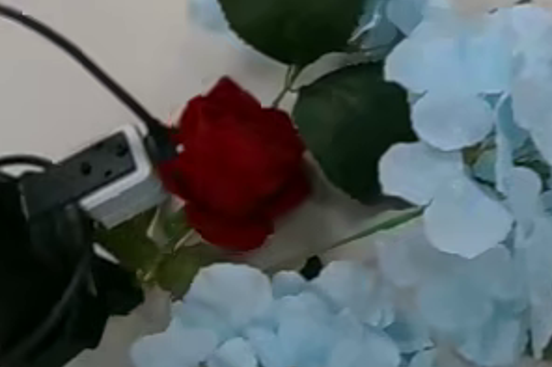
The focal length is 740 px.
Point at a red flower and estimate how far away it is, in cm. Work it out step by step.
Pixel: (234, 168)
Edge pixels: (186, 213), (283, 112)
Size in the image = √((283 - 186)² + (213 - 112)²) = 140 px
Physical size ≈ 8.0 cm
Distance = focal length × physical size / size in the image = 740 × 8.0 / 140 = 42.3 cm
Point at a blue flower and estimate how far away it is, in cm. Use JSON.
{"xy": [340, 360], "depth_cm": 31.2}
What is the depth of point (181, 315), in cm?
32.6
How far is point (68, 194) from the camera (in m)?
0.364
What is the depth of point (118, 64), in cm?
59.2
